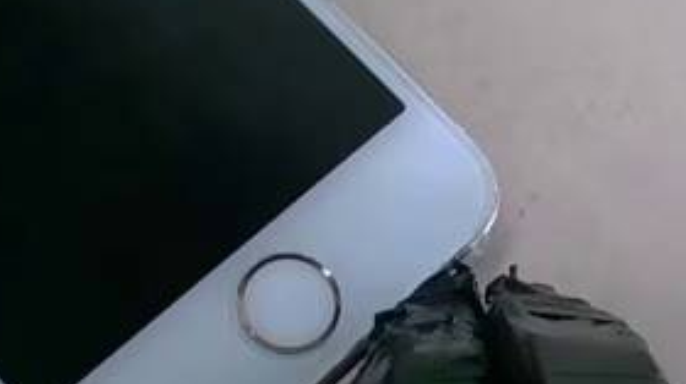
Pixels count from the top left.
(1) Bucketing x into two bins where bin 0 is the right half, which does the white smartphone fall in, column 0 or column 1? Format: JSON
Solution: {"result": "column 1"}
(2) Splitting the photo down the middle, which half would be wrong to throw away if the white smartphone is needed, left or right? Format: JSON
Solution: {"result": "left"}
